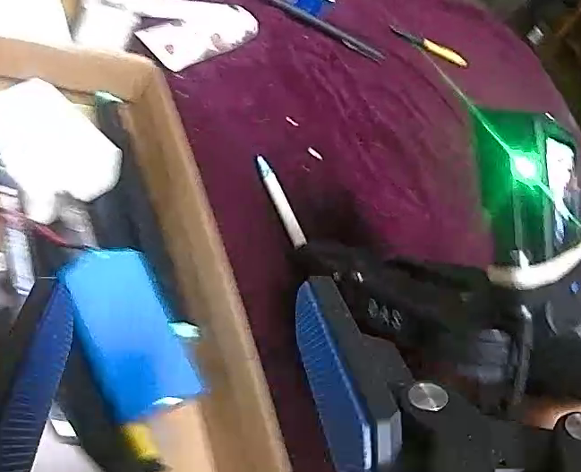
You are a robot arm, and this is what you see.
From where the picture was taken, the surface at 16,107 is about 8.8 inches away.
The estimated depth of the surface at 137,74 from the camera is 11.3 inches.
Taking depth into account, the surface at 16,107 and the surface at 160,279 are 4.0 inches apart.
Between the surface at 309,433 and the surface at 330,347, the distance is 7.0 inches.
The distance between the lens and the surface at 160,279 is 9.3 inches.
Between the surface at 330,347 and the surface at 101,208, the lens is nearest to the surface at 330,347.
From the lens, the surface at 309,433 is about 10.3 inches away.
